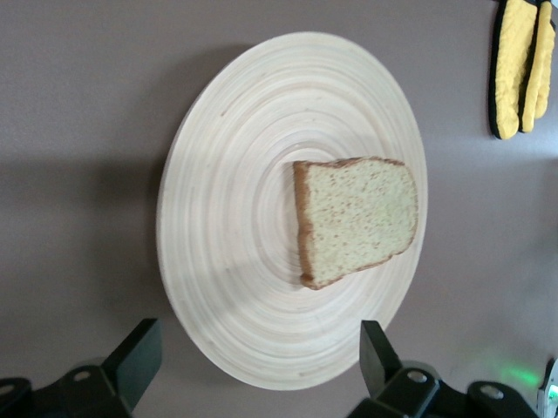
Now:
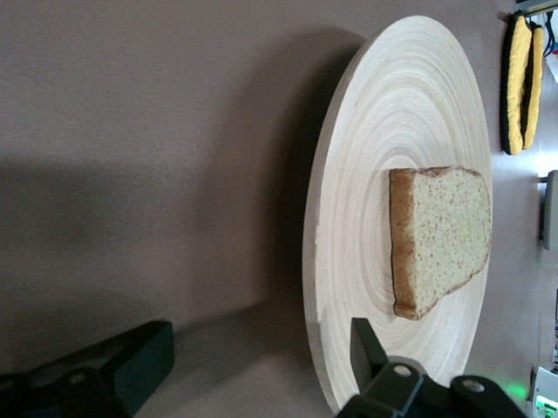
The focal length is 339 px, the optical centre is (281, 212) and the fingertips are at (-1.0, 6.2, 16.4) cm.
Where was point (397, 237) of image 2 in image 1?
[300, 219]
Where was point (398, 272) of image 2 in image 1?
[301, 249]
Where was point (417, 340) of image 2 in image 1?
[329, 308]
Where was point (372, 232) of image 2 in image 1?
[271, 214]
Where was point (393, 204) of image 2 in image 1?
[297, 191]
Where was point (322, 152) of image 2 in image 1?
[170, 156]
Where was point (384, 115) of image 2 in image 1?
[276, 116]
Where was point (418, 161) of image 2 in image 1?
[334, 152]
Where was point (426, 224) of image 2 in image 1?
[329, 209]
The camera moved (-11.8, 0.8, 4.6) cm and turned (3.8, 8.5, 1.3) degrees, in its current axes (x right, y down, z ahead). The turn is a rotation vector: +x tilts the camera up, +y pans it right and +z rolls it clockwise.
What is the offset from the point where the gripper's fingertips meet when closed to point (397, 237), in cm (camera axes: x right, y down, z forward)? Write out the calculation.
Same point in image 1: (300, 219)
Lens distortion: small
With the camera's turn undone = (300, 219) rotated by (-3.8, -8.5, -1.3) degrees = (250, 242)
Shift in x = 250 - 397 = -147 px
Pixels from centre = 250 - 281 = -31 px
Depth = (focal length * move right - pixels from centre * move ahead) / shift = (339 * (-11.8) - (-31) * 4.6) / (-147) = (-4000.2 - (-142.6)) / (-147) = -3857.6 / (-147) = 26.2 cm
Right of the camera = (x - centre x) * depth / focal length = (397 - 281) * 26.2 / 339 = 9.0 cm
Down from the camera = (y - centre y) * depth / focal length = (237 - 212) * 26.2 / 339 = 1.9 cm
Offset = (right, down, depth) - fingertips = (9.0, 1.9, 26.2) - (-1.0, 6.2, 16.4) = (10.0, -4.3, 9.8) cm
Between the fingers? no
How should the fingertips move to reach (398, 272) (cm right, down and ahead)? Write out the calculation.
Same point in image 1: (301, 249)
Lens distortion: small
With the camera's turn undone = (301, 249) rotated by (-3.8, -8.5, -1.3) degrees = (252, 272)
Shift in x = 252 - 398 = -146 px
Pixels from centre = 252 - 281 = -29 px
Depth = (focal length * move right - pixels from centre * move ahead) / shift = (339 * (-11.8) - (-29) * 4.6) / (-146) = (-4000.2 - (-133.4)) / (-146) = -3866.8 / (-146) = 26.5 cm
Right of the camera = (x - centre x) * depth / focal length = (398 - 281) * 26.5 / 339 = 9.1 cm
Down from the camera = (y - centre y) * depth / focal length = (272 - 212) * 26.5 / 339 = 4.7 cm
Offset = (right, down, depth) - fingertips = (9.1, 4.7, 26.5) - (-1.0, 6.2, 16.4) = (10.1, -1.5, 10.1) cm
Between the fingers? no
